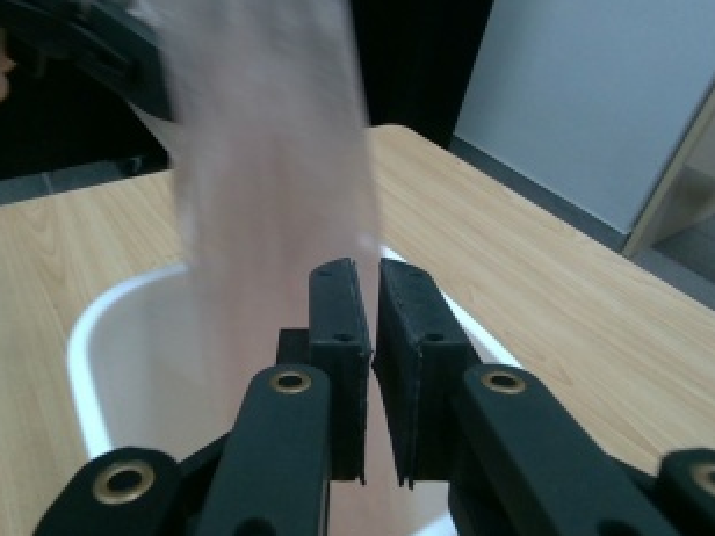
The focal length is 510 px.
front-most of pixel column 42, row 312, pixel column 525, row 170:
Pixel column 42, row 312
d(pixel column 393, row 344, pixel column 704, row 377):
16.2 in
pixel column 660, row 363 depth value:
15.9 in
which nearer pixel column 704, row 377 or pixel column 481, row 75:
Pixel column 704, row 377
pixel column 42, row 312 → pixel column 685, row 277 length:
65.7 in
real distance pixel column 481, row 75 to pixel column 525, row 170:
14.0 in
